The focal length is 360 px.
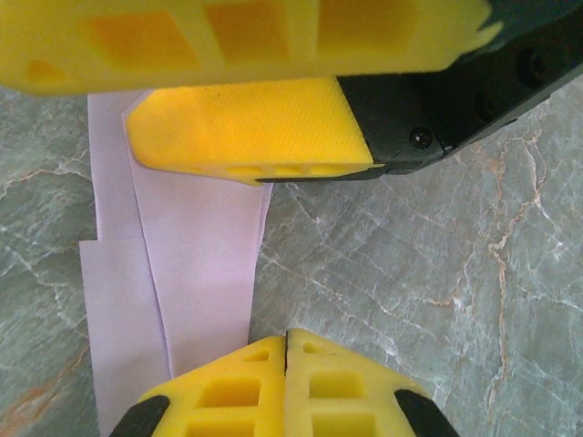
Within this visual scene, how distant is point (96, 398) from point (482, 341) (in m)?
0.121

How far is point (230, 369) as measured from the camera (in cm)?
7.2

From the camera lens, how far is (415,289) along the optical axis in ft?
0.406

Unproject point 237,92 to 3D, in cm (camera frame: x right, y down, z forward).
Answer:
(-1.3, -3.3, 9.2)

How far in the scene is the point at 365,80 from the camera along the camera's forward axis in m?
0.093

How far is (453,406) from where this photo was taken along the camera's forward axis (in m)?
0.112

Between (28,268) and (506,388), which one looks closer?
(28,268)

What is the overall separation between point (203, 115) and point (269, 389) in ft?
0.219

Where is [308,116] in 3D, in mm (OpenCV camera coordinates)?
(5, -26, 90)

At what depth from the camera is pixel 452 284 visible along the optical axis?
13.1cm

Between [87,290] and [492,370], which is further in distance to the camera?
[492,370]

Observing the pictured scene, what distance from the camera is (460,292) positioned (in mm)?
131

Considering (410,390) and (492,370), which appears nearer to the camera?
(410,390)

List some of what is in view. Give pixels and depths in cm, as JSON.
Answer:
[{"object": "grey marbled bench", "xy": [410, 272], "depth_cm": 12.5}]

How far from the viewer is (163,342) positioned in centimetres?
8.8

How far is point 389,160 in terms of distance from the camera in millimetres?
91

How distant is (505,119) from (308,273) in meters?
0.065

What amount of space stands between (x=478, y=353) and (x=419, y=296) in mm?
29
